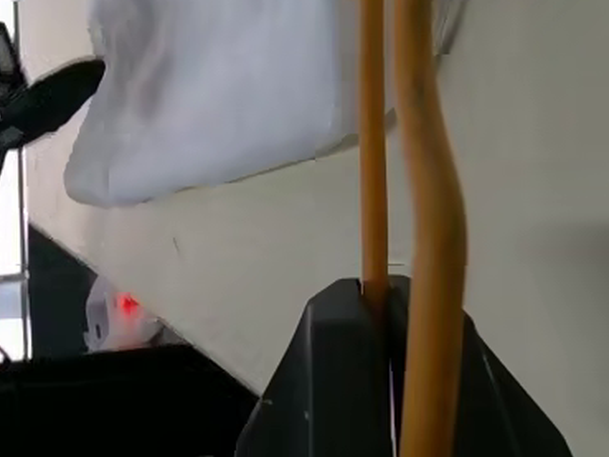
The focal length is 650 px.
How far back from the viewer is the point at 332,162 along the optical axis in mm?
198

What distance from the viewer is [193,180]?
0.915 feet

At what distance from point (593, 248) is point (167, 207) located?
0.773ft

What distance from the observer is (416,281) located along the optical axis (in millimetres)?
58

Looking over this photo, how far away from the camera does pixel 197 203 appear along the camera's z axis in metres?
0.290

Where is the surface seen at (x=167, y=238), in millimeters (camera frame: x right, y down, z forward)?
(-68, 5, 325)

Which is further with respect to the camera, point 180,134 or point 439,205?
point 180,134

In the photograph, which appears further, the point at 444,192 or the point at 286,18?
the point at 286,18

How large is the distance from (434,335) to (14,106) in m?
0.278

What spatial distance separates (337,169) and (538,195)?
0.254 feet

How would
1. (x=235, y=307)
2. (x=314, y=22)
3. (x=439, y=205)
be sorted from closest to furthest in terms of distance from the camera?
(x=439, y=205)
(x=314, y=22)
(x=235, y=307)

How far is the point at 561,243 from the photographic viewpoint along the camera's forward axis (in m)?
0.126

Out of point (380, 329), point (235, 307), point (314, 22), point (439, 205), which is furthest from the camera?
point (235, 307)

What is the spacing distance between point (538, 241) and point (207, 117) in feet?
0.522

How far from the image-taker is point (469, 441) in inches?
2.47

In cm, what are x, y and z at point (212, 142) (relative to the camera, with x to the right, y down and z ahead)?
(-3.6, -3.3, 25.5)

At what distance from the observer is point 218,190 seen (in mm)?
269

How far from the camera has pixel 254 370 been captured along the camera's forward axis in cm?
25.4

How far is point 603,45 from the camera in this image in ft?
0.384

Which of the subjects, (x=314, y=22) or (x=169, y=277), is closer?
(x=314, y=22)

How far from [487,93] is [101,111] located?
25.9 centimetres

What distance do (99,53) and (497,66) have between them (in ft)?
0.872

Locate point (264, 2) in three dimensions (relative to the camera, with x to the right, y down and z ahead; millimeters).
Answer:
(-12, -70, 202)
